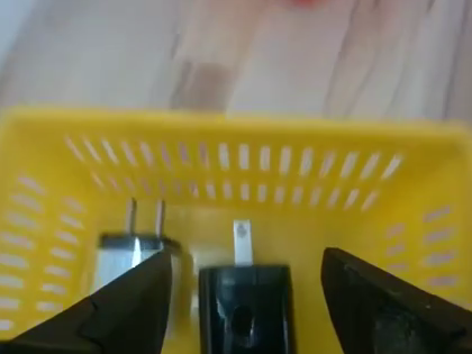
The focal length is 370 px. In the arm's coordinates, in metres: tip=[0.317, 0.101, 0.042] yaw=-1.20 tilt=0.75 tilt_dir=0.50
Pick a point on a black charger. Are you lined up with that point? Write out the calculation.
Black charger: at (244, 325)
Going straight down, the gripper lands at: (253, 275)
Offset right in the image ≈ -0.004 m
Offset up in the image ≈ -0.016 m
Image right, in the arm's axes = (cos(yaw), sin(yaw)) = (cos(-1.20), sin(-1.20)) = (0.362, -0.932)
Image up, in the arm's axes = (-sin(yaw), cos(yaw)) = (0.932, 0.362)
Move = offset right * image right + offset up * image up = -0.004 * (0.362, -0.932) + (-0.016) * (0.932, 0.362) = (-0.016, -0.002) m
Target = tip + move = (0.317, 0.101) + (-0.016, -0.002) = (0.301, 0.099) m
Distance to move = sqrt((-0.016)^2 + (-0.002)^2) = 0.016 m
Lined up (within 0.02 m)? 0.016 < 0.02, so yes
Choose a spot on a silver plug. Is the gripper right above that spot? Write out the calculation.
Silver plug: at (132, 247)
Going straight down, the gripper lands at: (253, 275)
Offset right in the image ≈ -0.042 m
Offset up in the image ≈ 0.010 m
Image right, in the arm's axes = (cos(yaw), sin(yaw)) = (cos(-1.20), sin(-1.20)) = (0.362, -0.932)
Image up, in the arm's axes = (-sin(yaw), cos(yaw)) = (0.932, 0.362)
Move = offset right * image right + offset up * image up = -0.042 * (0.362, -0.932) + 0.010 * (0.932, 0.362) = (-0.006, 0.043) m
Target = tip + move = (0.317, 0.101) + (-0.006, 0.043) = (0.311, 0.144) m
Distance to move = sqrt((-0.006)^2 + 0.043^2) = 0.043 m
Lined up (within 0.02 m)? 0.043 >= 0.02, so no
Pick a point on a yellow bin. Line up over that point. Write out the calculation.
Yellow bin: at (26, 166)
Going straight down, the gripper lands at: (253, 275)
Offset right in the image ≈ -0.079 m
Offset up in the image ≈ 0.037 m
Image right, in the arm's axes = (cos(yaw), sin(yaw)) = (cos(-1.20), sin(-1.20)) = (0.362, -0.932)
Image up, in the arm's axes = (-sin(yaw), cos(yaw)) = (0.932, 0.362)
Move = offset right * image right + offset up * image up = -0.079 * (0.362, -0.932) + 0.037 * (0.932, 0.362) = (0.006, 0.087) m
Target = tip + move = (0.317, 0.101) + (0.006, 0.087) = (0.323, 0.188) m
Distance to move = sqrt(0.006^2 + 0.087^2) = 0.087 m
Lined up before moving (within 0.02 m)? 0.087 >= 0.02, so no
